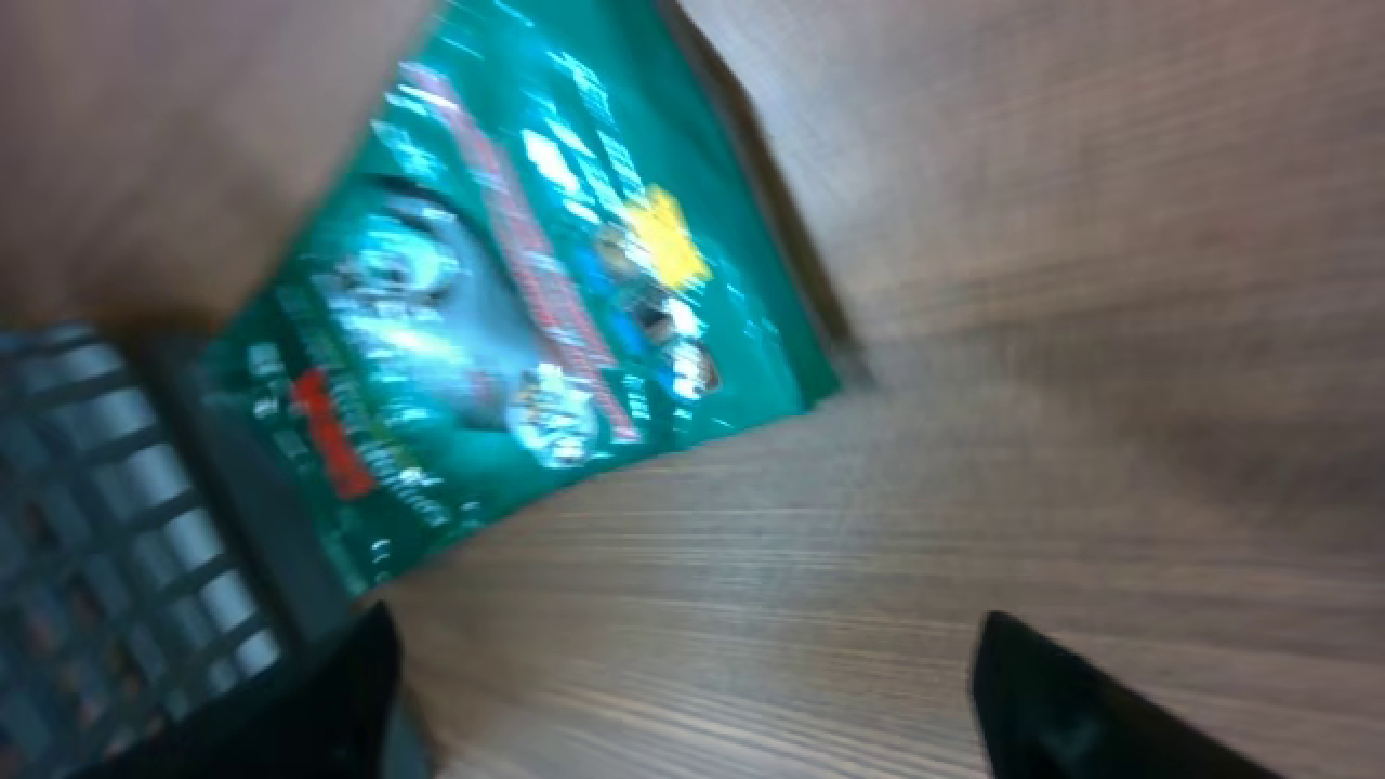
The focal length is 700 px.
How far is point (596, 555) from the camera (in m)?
0.251
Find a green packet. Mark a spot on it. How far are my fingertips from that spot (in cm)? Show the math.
Where the fingertips would meet: at (684, 645), depth ≈ 9.5 cm
Green packet: at (526, 323), depth ≈ 19.3 cm
Forward = object depth - fingertip depth = 19.3 - 9.5 = 9.8 cm
Right of the fingertips ≈ -4.3 cm
Down from the fingertips ≈ -5.2 cm
Distance = sqrt(forward^2 + right^2 + down^2) = sqrt(9.8^2 + (-4.3)^2 + (-5.2)^2) = 11.9 cm
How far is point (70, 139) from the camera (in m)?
0.370
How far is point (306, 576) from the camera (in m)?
0.384
